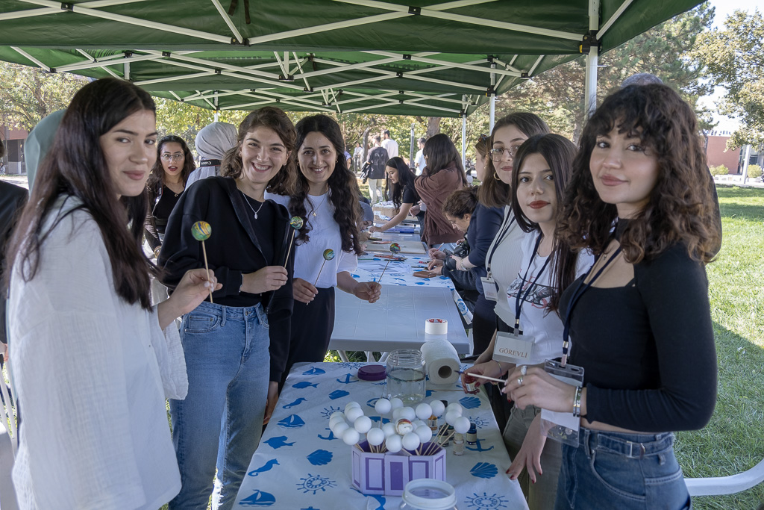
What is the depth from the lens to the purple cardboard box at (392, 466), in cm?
137.7
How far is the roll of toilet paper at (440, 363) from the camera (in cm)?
207.4
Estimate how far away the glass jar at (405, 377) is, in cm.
189.1
